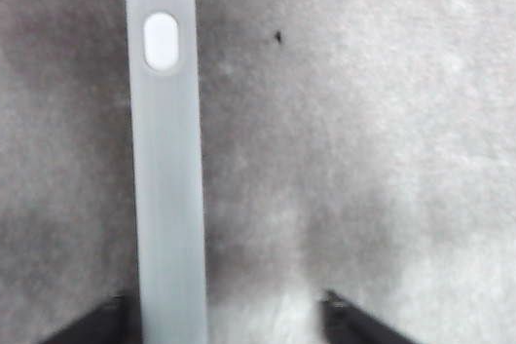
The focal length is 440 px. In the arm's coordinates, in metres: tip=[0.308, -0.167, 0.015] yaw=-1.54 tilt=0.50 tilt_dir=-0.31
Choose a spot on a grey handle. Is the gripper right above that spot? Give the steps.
Grey handle: at (166, 227)
Going straight down, the gripper lands at: (222, 304)
Gap right in the image ≈ -0.017 m
Gap up in the image ≈ 0.024 m
Image right, in the arm's axes = (cos(yaw), sin(yaw)) = (cos(-1.54), sin(-1.54)) = (0.031, -1.000)
Image up, in the arm's axes = (-sin(yaw), cos(yaw)) = (1.000, 0.031)
Move = gap right × image right + gap up × image up = -0.017 × (0.031, -1.000) + 0.024 × (1.000, 0.031) = (0.023, 0.018) m
Goal = tip + move = (0.308, -0.167) + (0.023, 0.018) = (0.331, -0.149) m
Distance to move = √(0.023² + 0.018²) = 0.029 m
Lined up (within 0.02 m)? 0.029 ≥ 0.02, so no
